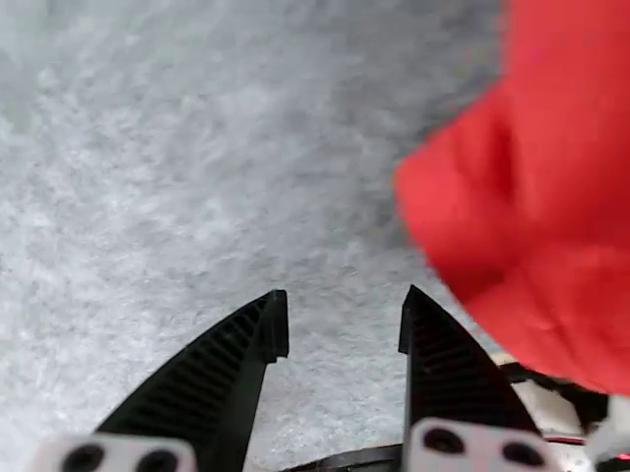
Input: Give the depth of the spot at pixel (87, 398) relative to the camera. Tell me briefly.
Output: Roughly 9.6 inches from the viewpoint.
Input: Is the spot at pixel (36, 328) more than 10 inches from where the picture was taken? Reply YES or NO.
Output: NO.
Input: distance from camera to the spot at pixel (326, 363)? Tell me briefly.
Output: 8.2 inches, roughly.
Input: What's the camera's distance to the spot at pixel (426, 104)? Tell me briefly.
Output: Estimated at 5.3 inches.
